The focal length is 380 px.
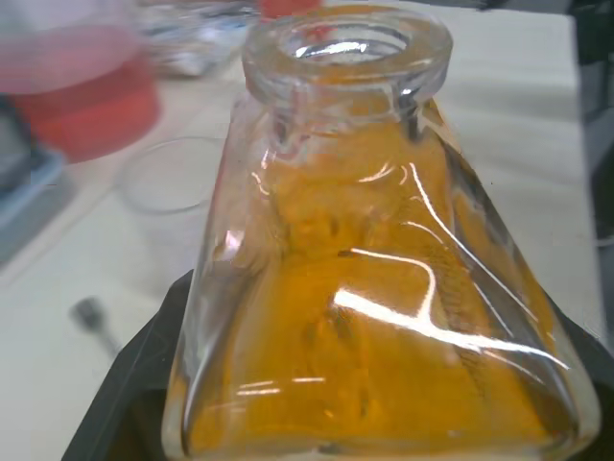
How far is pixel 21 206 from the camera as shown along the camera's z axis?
287 millimetres

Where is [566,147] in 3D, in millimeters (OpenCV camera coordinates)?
(240, -76, 345)

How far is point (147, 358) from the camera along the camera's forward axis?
0.061 metres

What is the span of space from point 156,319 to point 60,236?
29.7 cm

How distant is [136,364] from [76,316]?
230 mm

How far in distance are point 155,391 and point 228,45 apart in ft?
1.633

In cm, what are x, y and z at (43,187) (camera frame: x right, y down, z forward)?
(-21.2, -3.4, 30.2)

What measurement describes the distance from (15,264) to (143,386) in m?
0.303

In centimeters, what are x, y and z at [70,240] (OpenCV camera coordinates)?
(-19.1, 0.9, 30.3)

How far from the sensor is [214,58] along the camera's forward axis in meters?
0.464

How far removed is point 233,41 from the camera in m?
0.486

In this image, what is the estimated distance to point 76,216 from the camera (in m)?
0.322

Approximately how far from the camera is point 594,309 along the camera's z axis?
0.755 ft

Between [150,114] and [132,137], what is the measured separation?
0.032 m

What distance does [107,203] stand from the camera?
1.090 ft

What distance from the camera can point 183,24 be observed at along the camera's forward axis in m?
0.496

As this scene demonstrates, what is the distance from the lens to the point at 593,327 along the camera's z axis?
22.2 cm
